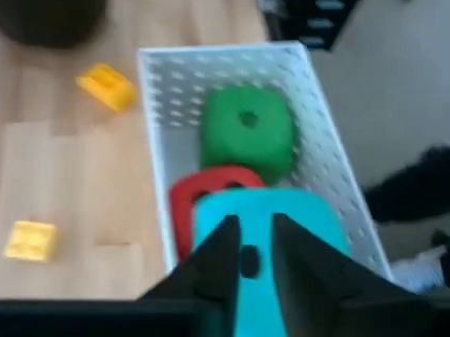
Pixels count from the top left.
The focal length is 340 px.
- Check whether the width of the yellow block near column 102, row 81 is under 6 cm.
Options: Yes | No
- Yes
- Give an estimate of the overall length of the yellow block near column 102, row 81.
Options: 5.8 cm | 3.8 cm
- 5.8 cm
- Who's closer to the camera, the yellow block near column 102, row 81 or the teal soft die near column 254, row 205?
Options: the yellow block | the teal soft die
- the teal soft die
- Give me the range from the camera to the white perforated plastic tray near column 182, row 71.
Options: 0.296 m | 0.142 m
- 0.296 m
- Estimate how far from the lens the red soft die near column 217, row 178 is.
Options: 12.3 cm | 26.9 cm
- 26.9 cm
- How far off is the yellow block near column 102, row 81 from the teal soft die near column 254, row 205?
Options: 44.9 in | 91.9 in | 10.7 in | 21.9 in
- 10.7 in
